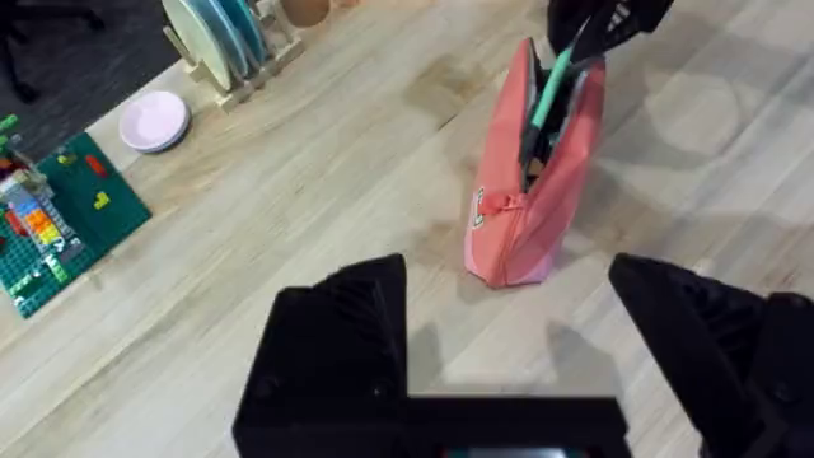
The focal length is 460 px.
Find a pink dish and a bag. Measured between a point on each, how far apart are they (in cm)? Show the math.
Pink dish: at (154, 122), depth ≈ 54.0 cm
Bag: at (524, 204), depth ≈ 35.8 cm
Gap across the image ≈ 39.9 cm
Depth gap = 54.0 - 35.8 = 18.2 cm
Total distance = √(gap across the image² + depth gap²) = √(39.9² + 18.2²) = 43.9 cm
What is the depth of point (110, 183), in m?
0.522
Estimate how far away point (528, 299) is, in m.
0.425
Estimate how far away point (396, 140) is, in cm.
50.4
